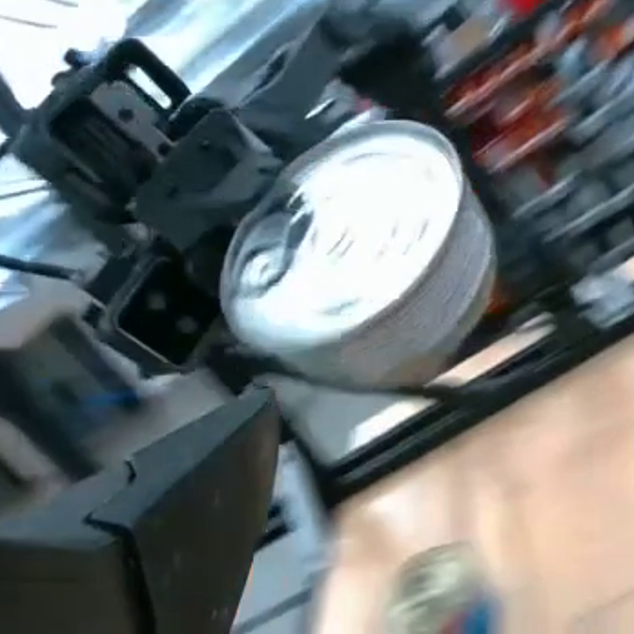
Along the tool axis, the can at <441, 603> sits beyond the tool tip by 0.218m.
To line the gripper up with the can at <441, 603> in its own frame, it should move 0.017m to the right and 0.284m down.
